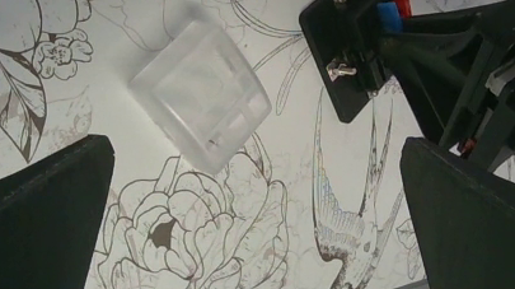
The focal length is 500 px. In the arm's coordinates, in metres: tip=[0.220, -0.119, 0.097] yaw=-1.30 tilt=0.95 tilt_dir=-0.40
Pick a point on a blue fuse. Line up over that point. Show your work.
Blue fuse: pixel (389, 13)
Where the gripper would land: (106, 96)
Error right in the picture ≈ 0.167 m
Error up in the picture ≈ 0.033 m
Picture right, in the arm's axes = (cos(yaw), sin(yaw)) = (cos(-1.30), sin(-1.30)) = (0.267, -0.964)
Picture up, in the arm's axes = (-sin(yaw), cos(yaw)) = (0.964, 0.267)
Move = error right × picture right + error up × picture up = 0.167 × (0.267, -0.964) + 0.033 × (0.964, 0.267) = (0.076, -0.152) m
New position = tip + move = (0.220, -0.119) + (0.076, -0.152) = (0.296, -0.271) m
Length of the move = √(0.076² + (-0.152)²) = 0.170 m
Lined up already (within 0.02 m)? 0.170 ≥ 0.02, so no
